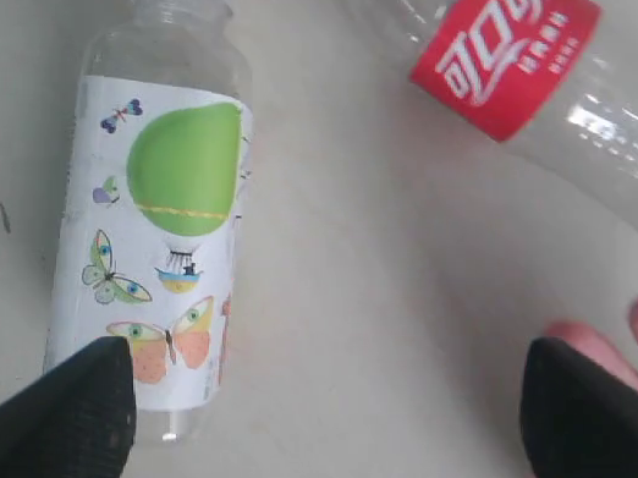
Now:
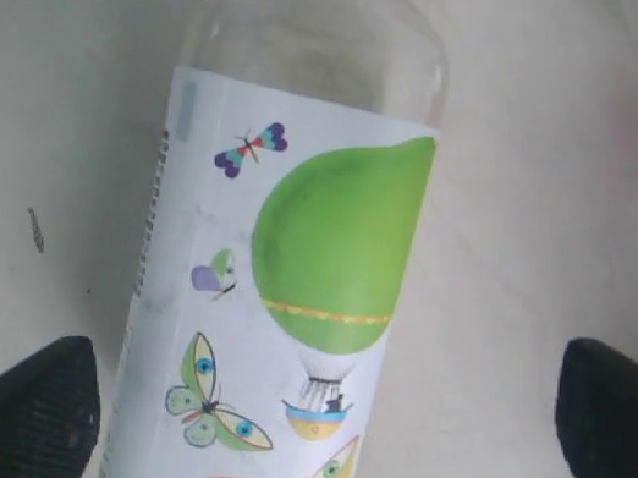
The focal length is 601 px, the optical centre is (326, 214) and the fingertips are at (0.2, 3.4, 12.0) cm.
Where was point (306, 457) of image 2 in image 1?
[174, 305]
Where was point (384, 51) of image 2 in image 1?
[203, 58]
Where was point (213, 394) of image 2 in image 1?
[111, 267]
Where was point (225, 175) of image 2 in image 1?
[107, 132]
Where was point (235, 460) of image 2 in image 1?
[128, 310]
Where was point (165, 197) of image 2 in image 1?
[75, 153]
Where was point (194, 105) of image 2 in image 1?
[87, 95]
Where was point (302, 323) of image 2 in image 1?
[161, 217]
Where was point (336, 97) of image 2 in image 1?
[171, 82]
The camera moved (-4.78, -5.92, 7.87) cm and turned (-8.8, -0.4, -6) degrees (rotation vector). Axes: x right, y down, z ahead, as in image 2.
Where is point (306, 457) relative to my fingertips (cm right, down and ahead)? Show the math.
In image 1: (174, 305)
Lens distortion: small
With the camera's turn undone = (174, 305) rotated by (8.8, 0.4, 6) degrees = (176, 196)
Parallax in y = 196 - 457 = -261 px
Pixels from centre = 196 - 214 = -18 px
Depth = (focal length · move down - pixels from centre · move ahead) / parallax = (601 · (-5.92) - (-18) · 7.87) / (-261) = (-3557.92 - (-141.66)) / (-261) = -3416.26 / (-261) = 13.1 cm
Right of the camera = (x - centre x) · depth / focal length = (306 - 326) · 13.1 / 601 = -0.4 cm
Down from the camera = (y - centre y) · depth / focal length = (457 - 214) · 13.1 / 601 = 5.3 cm
From the fingertips = (right, down, depth) - fingertips = (-0.4, 5.3, 13.1) - (0.2, 3.4, 12.0) = (-0.6, 1.9, 1.1) cm
Would closing now pinch that exact spot? no
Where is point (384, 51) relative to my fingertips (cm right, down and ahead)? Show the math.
In image 1: (203, 58)
Lens distortion: small
With the camera's turn undone = (203, 58) rotated by (8.8, 0.4, 6) degrees = (224, -58)
Parallax in x = 224 - 384 = -160 px
Pixels from centre = 224 - 326 = -102 px
Depth = (focal length · move right - pixels from centre · move ahead) / parallax = (601 · (-4.78) - (-102) · 7.87) / (-160) = (-2872.78 - (-802.74)) / (-160) = -2070.04 / (-160) = 12.9 cm
Right of the camera = (x - centre x) · depth / focal length = (384 - 326) · 12.9 / 601 = 1.2 cm
Down from the camera = (y - centre y) · depth / focal length = (51 - 214) · 12.9 / 601 = -3.5 cm
From the fingertips = (right, down, depth) - fingertips = (1.2, -3.5, 12.9) - (0.2, 3.4, 12.0) = (1.0, -6.9, 0.9) cm
Would closing now pinch that exact spot? no
